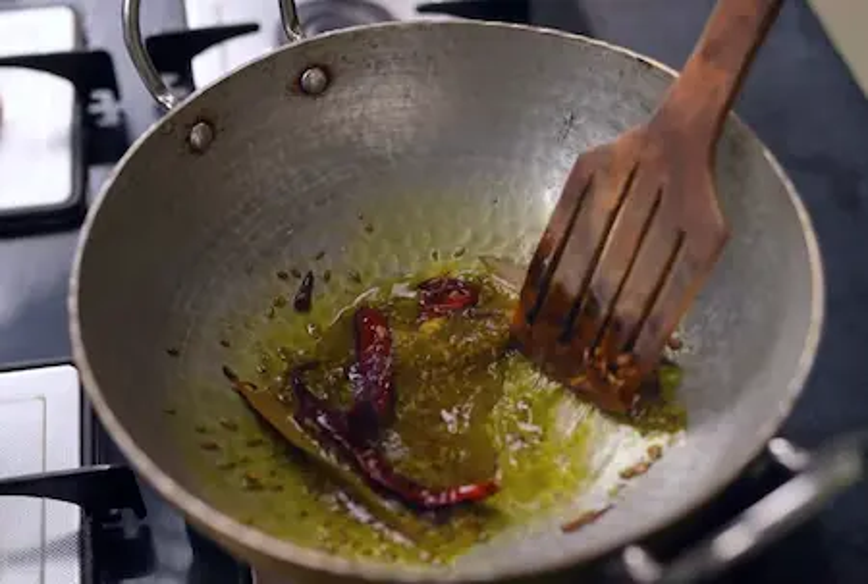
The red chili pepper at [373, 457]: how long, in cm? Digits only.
7.3

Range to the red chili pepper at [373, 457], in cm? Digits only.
64.5

